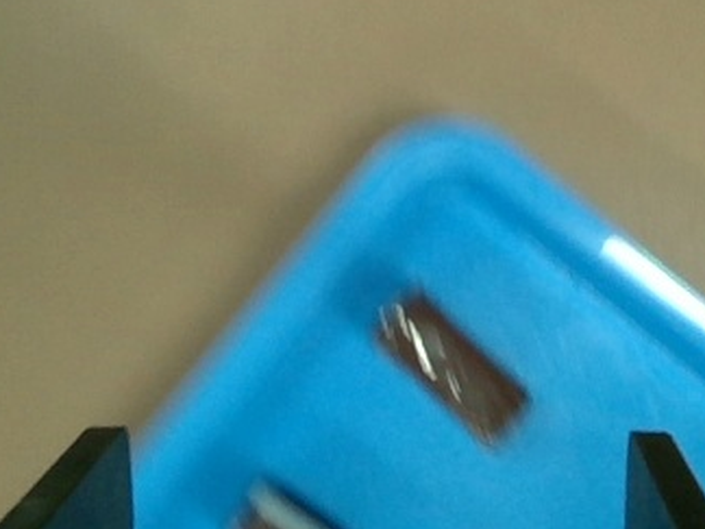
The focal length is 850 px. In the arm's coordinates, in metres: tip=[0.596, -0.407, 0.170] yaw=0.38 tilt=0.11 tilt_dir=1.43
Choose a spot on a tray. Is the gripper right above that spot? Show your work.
Tray: pixel (577, 388)
Going straight down, the gripper lands at: (382, 327)
Error right in the picture ≈ 0.077 m
Error up in the picture ≈ -0.030 m
Picture right, in the arm's axes = (cos(yaw), sin(yaw)) = (cos(0.38), sin(0.38)) = (0.929, 0.371)
Picture up, in the arm's axes = (-sin(yaw), cos(yaw)) = (-0.371, 0.929)
Move = error right · picture right + error up · picture up = 0.077 · (0.929, 0.371) + (-0.030) · (-0.371, 0.929) = (0.083, 0.001) m
New position = tip + move = (0.596, -0.407) + (0.083, 0.001) = (0.679, -0.406) m
Length of the move = √(0.083² + 0.001²) = 0.083 m
Lined up (within 0.02 m)? 0.083 ≥ 0.02, so no
